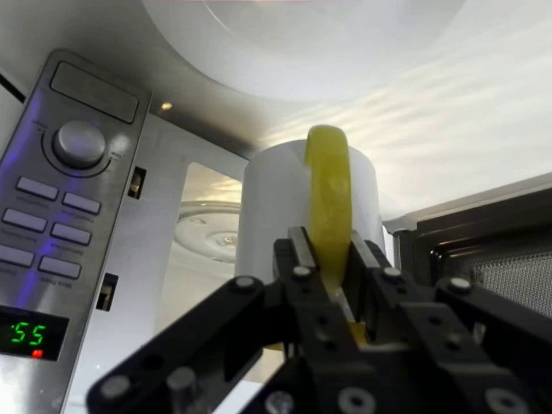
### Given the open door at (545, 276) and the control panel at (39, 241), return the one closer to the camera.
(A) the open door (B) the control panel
B

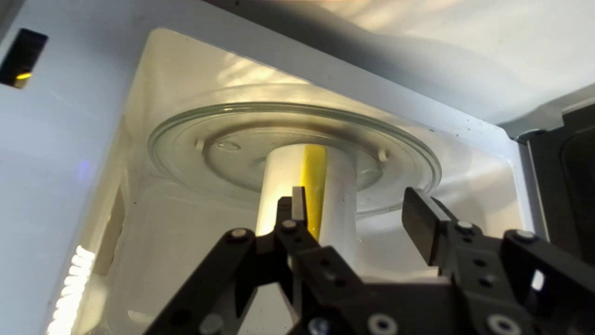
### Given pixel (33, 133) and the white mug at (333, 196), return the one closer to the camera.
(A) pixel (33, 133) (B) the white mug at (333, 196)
A

